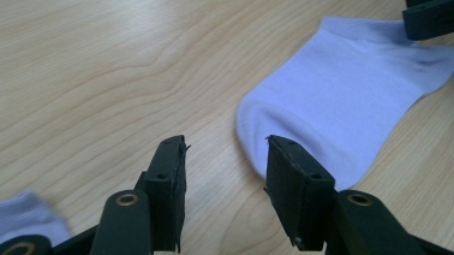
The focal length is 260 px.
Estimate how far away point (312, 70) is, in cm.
18.3
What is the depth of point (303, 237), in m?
0.077
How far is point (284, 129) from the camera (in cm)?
15.7
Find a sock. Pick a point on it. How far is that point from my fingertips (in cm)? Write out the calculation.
Where the fingertips would meet: pixel (221, 159), depth ≈ 11.4 cm
Sock: pixel (334, 99), depth ≈ 17.3 cm
Forward = object depth - fingertip depth = 17.3 - 11.4 = 5.9 cm
Right of the fingertips ≈ 8.0 cm
Down from the fingertips ≈ -3.6 cm
Distance = √(forward² + right² + down²) = √(5.9² + 8.0² + (-3.6)²) = 10.6 cm
